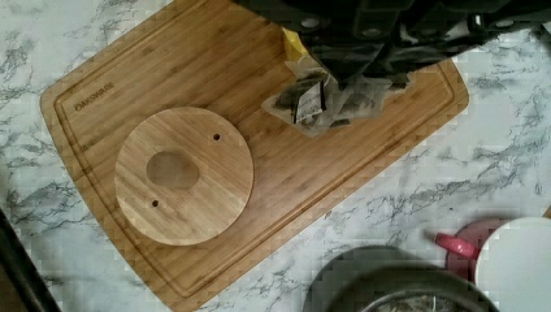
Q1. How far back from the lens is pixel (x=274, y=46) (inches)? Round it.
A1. About 18 in.

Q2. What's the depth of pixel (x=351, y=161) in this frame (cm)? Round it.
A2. It's roughly 44 cm from the lens.

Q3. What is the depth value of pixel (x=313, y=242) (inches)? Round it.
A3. Its depth is about 17 in.

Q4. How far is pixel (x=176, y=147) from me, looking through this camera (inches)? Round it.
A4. Pixel (x=176, y=147) sits about 16 in away.

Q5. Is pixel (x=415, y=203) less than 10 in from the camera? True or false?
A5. False

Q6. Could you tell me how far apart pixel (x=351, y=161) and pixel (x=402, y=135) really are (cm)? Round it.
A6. Somewhere around 6 cm.

